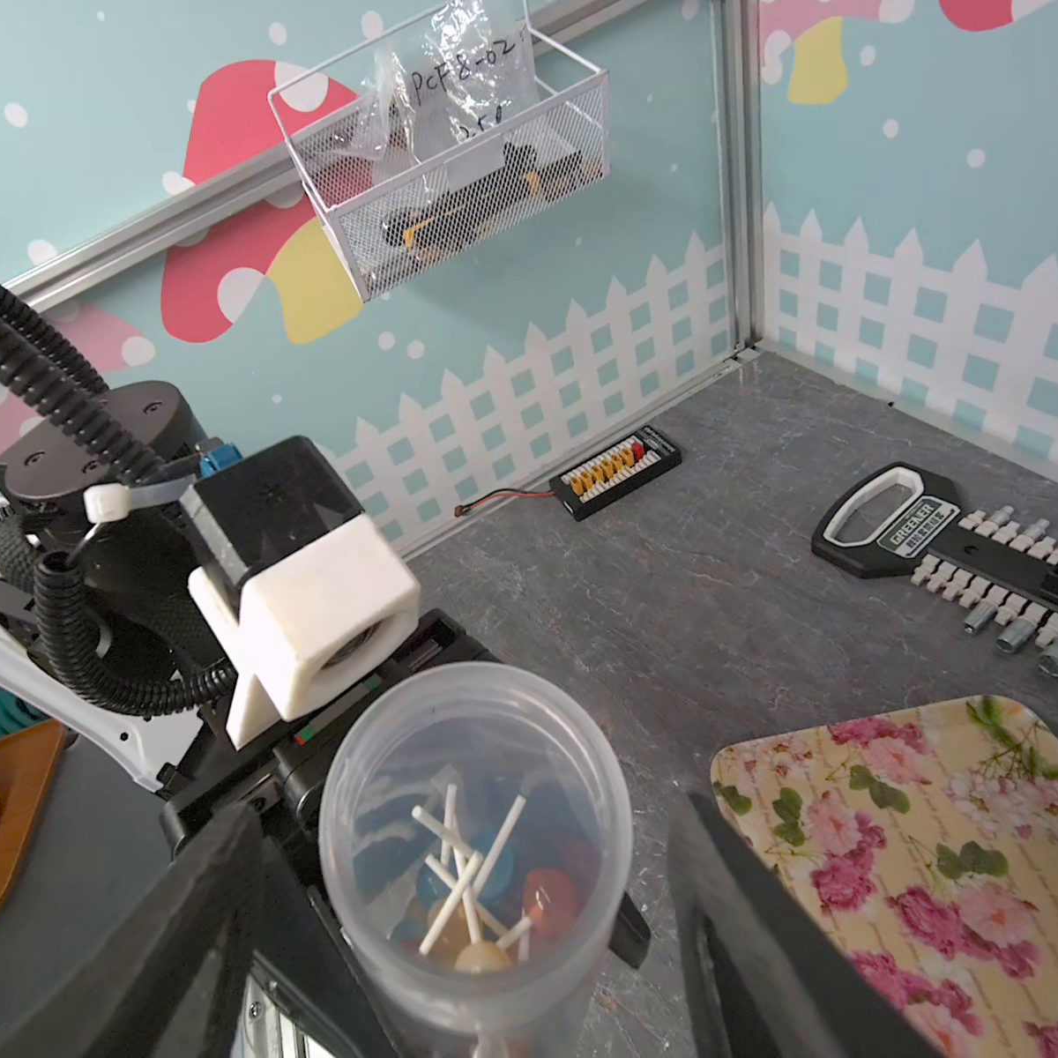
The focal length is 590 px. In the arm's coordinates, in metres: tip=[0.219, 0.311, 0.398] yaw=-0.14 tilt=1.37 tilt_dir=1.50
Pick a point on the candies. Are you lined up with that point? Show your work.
Candies: pixel (477, 890)
Spot straight below the gripper: (486, 888)
Error right in the picture ≈ -0.002 m
Error up in the picture ≈ 0.000 m
Picture right, in the arm's axes = (cos(yaw), sin(yaw)) = (cos(-0.14), sin(-0.14)) = (0.990, -0.140)
Picture up, in the arm's axes = (-sin(yaw), cos(yaw)) = (0.140, 0.990)
Move = error right × picture right + error up × picture up = -0.002 × (0.990, -0.140) + 0.000 × (0.140, 0.990) = (-0.002, 0.000) m
Goal = tip + move = (0.219, 0.311) + (-0.002, 0.000) = (0.217, 0.311) m
Length of the move = √((-0.002)² + 0.000²) = 0.002 m
Lined up (within 0.02 m)? 0.002 < 0.02, so yes
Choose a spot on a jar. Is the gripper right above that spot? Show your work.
Jar: pixel (597, 788)
Spot straight below the gripper: (486, 888)
Error right in the picture ≈ 0.022 m
Error up in the picture ≈ 0.014 m
Picture right, in the arm's axes = (cos(yaw), sin(yaw)) = (cos(-0.14), sin(-0.14)) = (0.990, -0.140)
Picture up, in the arm's axes = (-sin(yaw), cos(yaw)) = (0.140, 0.990)
Move = error right × picture right + error up × picture up = 0.022 × (0.990, -0.140) + 0.014 × (0.140, 0.990) = (0.024, 0.011) m
Goal = tip + move = (0.219, 0.311) + (0.024, 0.011) = (0.243, 0.322) m
Length of the move = √(0.024² + 0.011²) = 0.026 m
Lined up (within 0.02 m)? 0.026 ≥ 0.02, so no
